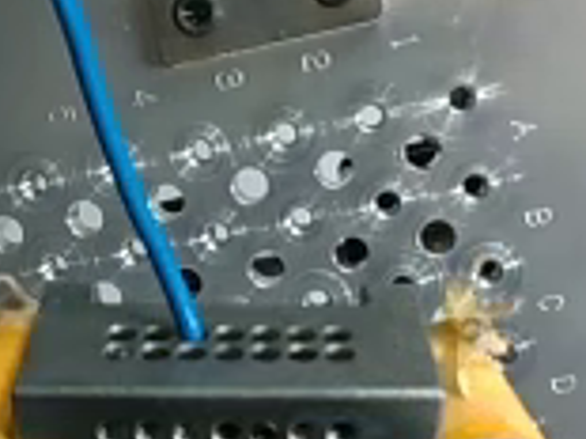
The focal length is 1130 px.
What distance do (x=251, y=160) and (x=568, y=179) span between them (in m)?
0.072

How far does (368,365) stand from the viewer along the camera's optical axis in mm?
117

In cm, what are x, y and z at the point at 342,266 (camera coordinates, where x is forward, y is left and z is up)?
(26.6, -1.1, -1.1)

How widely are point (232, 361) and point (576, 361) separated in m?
0.167

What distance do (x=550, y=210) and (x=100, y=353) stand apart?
16.4cm

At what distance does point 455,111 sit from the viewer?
0.258m

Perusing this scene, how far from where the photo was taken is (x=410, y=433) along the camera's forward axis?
11.4cm

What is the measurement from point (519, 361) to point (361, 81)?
0.075 meters

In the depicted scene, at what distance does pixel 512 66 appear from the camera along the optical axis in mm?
256

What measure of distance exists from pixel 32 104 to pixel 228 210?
2.05 inches

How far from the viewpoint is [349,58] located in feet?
0.843

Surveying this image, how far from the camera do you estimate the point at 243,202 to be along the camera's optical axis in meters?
0.264

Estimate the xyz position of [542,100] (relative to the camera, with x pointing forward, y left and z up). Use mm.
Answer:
(257, -55, 26)

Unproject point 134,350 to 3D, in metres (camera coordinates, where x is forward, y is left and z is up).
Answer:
(0.118, 0.017, -0.014)

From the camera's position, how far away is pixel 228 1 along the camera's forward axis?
252 mm

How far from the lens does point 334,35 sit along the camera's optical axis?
0.256 meters

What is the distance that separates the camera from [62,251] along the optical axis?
0.879 ft
